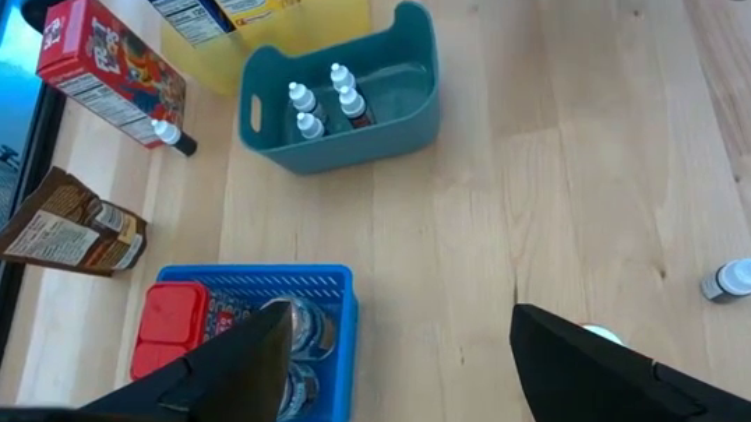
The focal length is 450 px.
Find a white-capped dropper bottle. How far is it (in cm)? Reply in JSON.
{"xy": [737, 280], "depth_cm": 23.1}
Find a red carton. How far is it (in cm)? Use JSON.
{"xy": [98, 63], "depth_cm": 36.2}
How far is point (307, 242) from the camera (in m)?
0.365
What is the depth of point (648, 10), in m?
0.331
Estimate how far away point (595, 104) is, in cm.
32.2
